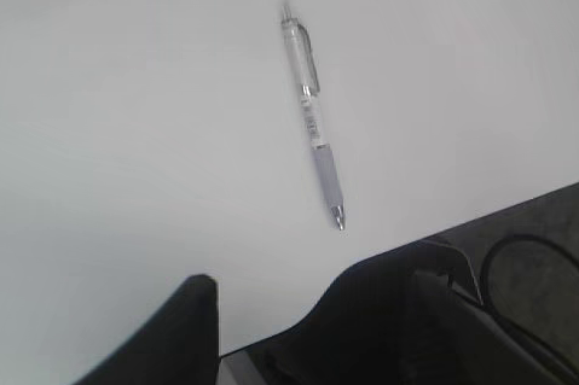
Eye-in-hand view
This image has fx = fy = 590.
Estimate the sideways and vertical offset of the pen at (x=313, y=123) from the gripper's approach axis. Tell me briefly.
Shift 0.3 cm right and 4.0 cm down.
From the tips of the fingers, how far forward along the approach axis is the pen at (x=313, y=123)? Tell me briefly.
Around 25.7 cm to go.
